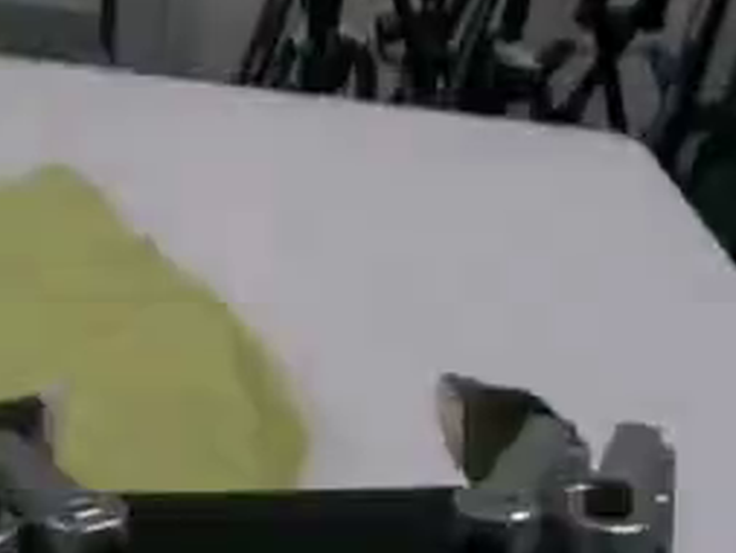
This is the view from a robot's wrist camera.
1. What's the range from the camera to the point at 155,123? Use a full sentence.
The distance from the camera to the point at 155,123 is 63.2 cm.
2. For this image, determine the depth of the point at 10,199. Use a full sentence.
In this image, the depth of the point at 10,199 is roughly 50.0 cm.
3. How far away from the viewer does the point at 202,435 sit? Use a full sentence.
The point at 202,435 appears at a camera distance of 38.1 cm.
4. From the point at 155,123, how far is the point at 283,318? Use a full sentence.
The direct distance between the point at 155,123 and the point at 283,318 works out to 23.0 cm.
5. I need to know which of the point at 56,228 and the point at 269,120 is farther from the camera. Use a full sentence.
As for the point at 56,228 and the point at 269,120, the farther away is the point at 269,120.
